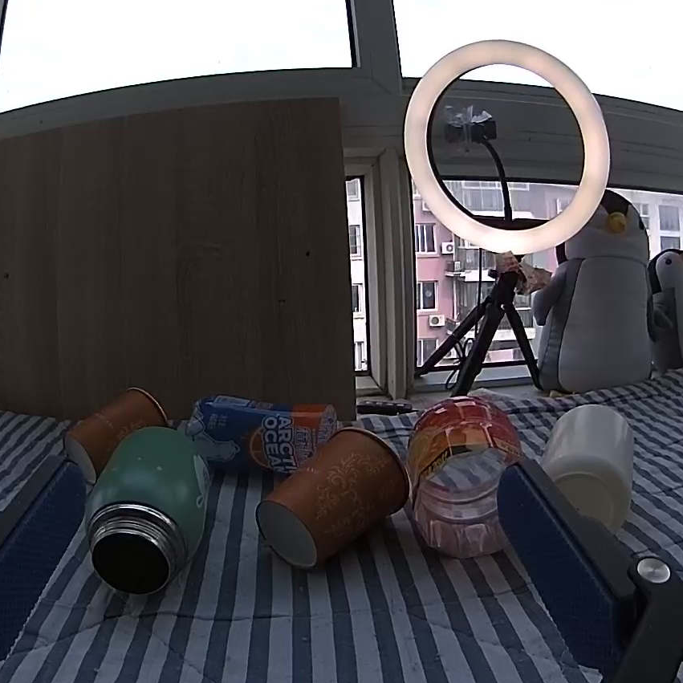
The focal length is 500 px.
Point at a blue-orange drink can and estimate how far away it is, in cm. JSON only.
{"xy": [267, 432], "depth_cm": 40.7}
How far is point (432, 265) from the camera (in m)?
0.691
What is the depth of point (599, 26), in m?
0.627
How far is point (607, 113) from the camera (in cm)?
59.9
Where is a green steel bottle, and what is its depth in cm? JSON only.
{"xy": [147, 500], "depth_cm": 26.2}
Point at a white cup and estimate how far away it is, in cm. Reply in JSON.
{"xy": [592, 468], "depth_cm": 25.3}
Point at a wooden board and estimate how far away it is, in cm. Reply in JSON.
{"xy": [159, 251], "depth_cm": 60.3}
